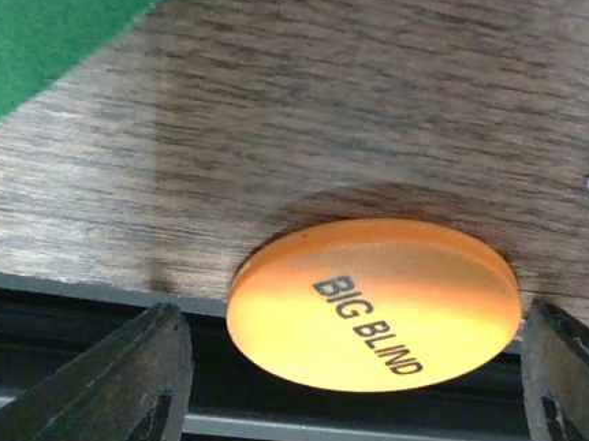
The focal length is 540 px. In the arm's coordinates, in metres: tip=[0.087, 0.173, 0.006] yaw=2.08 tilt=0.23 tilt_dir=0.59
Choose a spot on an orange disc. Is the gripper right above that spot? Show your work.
Orange disc: pixel (350, 305)
Going straight down, the gripper lands at: (358, 336)
Offset right in the image: about -0.002 m
Offset up in the image: about 0.014 m
Image right, in the arm's axes = (cos(yaw), sin(yaw)) = (cos(2.08), sin(2.08)) = (-0.487, 0.873)
Image up, in the arm's axes = (-sin(yaw), cos(yaw)) = (-0.873, -0.487)
Move = offset right * image right + offset up * image up = -0.002 * (-0.487, 0.873) + 0.014 * (-0.873, -0.487) = (-0.011, -0.009) m
Goal = tip + move = (0.087, 0.173) + (-0.011, -0.009) = (0.076, 0.164) m
Length of the move = sqrt((-0.011)^2 + (-0.009)^2) = 0.014 m
Lined up (within 0.02 m)? 0.014 < 0.02, so yes
